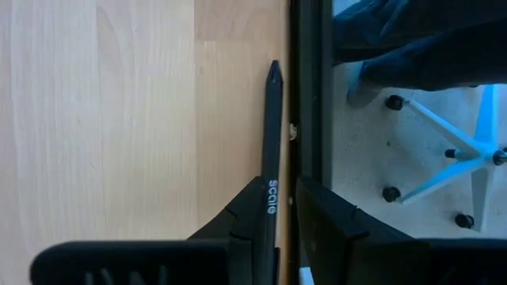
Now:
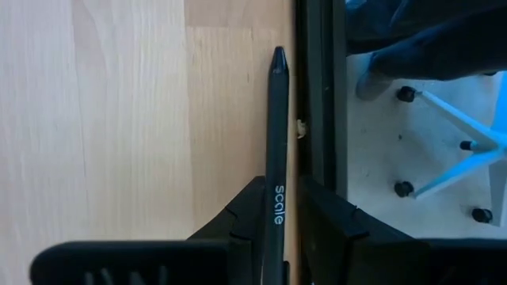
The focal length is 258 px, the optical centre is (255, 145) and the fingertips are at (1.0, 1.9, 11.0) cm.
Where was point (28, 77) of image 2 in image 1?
[56, 78]
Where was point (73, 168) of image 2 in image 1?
[92, 161]
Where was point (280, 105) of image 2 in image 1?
[275, 112]
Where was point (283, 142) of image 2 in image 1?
[277, 144]
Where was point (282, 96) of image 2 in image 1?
[277, 104]
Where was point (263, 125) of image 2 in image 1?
[260, 129]
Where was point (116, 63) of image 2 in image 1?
[133, 70]
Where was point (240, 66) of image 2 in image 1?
[241, 76]
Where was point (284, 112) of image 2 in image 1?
[278, 118]
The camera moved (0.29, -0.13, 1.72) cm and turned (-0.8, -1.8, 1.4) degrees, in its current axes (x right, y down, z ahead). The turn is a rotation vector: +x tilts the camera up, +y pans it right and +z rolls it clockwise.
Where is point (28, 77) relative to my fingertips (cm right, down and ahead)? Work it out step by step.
In image 1: (56, 78)
Lens distortion: small
Corrected for the turn = (56, 78) rotated by (0.8, 1.8, -1.4) degrees = (66, 80)
Shift in x = 66 - 28 = 38 px
Pixels from centre = 66 - 255 = -189 px
Depth = (focal length * move right - pixels from centre * move ahead) / shift = (258 * 0.29 - (-189) * 1.72) / 38 = (74.82 - (-325.08)) / 38 = 399.9 / 38 = 10.5 cm
Right of the camera ~ -9.4 cm
Down from the camera ~ -2.8 cm
From the fingertips = (right, down, depth) - fingertips = (-9.4, -2.8, 10.5) - (1.0, 1.9, 11.0) = (-10.4, -4.7, -0.5) cm
Is that point where the fingertips would close? no
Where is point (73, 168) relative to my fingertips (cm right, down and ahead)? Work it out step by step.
In image 1: (92, 161)
Lens distortion: small
Corrected for the turn = (92, 161) rotated by (0.8, 1.8, -1.4) degrees = (104, 161)
Shift in x = 104 - 73 = 31 px
Pixels from centre = 104 - 255 = -151 px
Depth = (focal length * move right - pixels from centre * move ahead) / shift = (258 * 0.29 - (-151) * 1.72) / 31 = (74.82 - (-259.72)) / 31 = 334.54 / 31 = 10.8 cm
Right of the camera ~ -7.8 cm
Down from the camera ~ 1.0 cm
From the fingertips = (right, down, depth) - fingertips = (-7.8, 1.0, 10.8) - (1.0, 1.9, 11.0) = (-8.8, -0.9, -0.2) cm
Is that point where the fingertips would close? no
